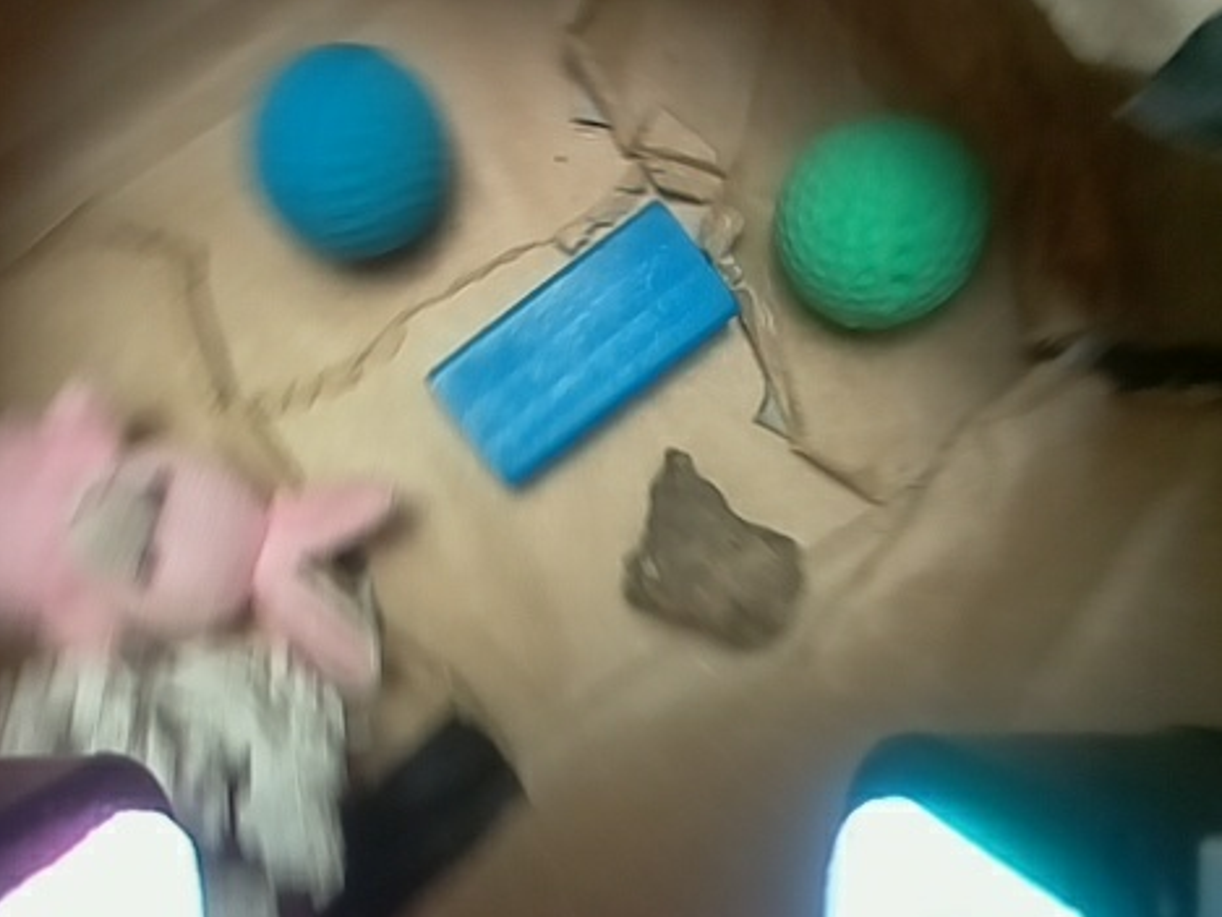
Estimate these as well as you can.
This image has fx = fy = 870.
the blue block at (536, 382) actual length: 6.2cm
the green ball at (883, 210) camera depth: 15.8cm
width of the green ball at (883, 210) in scene: 4.0cm
the blue block at (536, 382) width estimate: 3.0cm
depth at the blue block at (536, 382): 17.9cm
